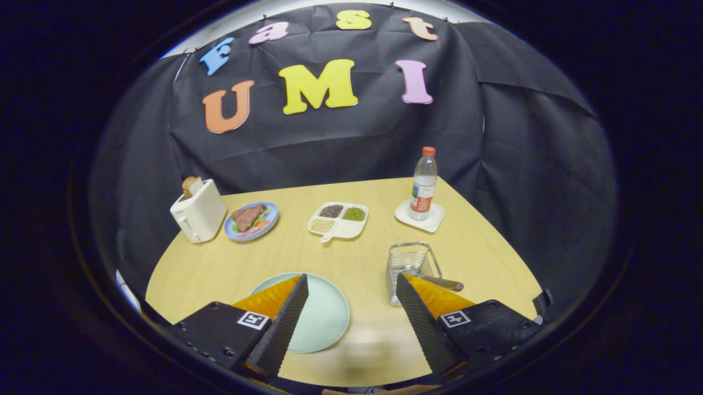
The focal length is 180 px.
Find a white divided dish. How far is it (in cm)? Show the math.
Location: (339, 221)
Edge pixels: (308, 222), (366, 222)
Span in pixels = 366 - 308 = 58 px
Actual span ≈ 16.4 cm
Distance from the camera = focal length * actual span / span in pixels = 180 * 16.4 / 58 = 50.9 cm
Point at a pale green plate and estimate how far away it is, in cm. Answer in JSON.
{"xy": [327, 316], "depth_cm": 24.8}
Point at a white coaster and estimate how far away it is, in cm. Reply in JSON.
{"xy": [432, 223], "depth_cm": 47.3}
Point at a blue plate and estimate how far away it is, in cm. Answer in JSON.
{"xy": [270, 216], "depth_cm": 51.6}
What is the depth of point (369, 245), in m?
0.424
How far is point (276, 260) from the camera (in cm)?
37.6
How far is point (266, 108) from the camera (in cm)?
62.5
